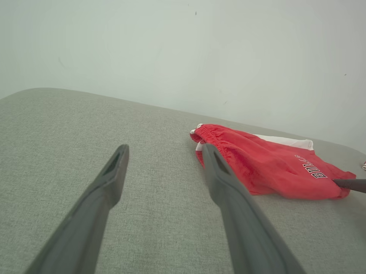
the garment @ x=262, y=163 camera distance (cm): 28
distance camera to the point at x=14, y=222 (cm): 17
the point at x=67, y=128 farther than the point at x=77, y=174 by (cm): 7
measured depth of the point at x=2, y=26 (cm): 52
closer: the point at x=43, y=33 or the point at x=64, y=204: point at x=64, y=204
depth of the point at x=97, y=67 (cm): 61
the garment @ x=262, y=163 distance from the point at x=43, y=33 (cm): 72
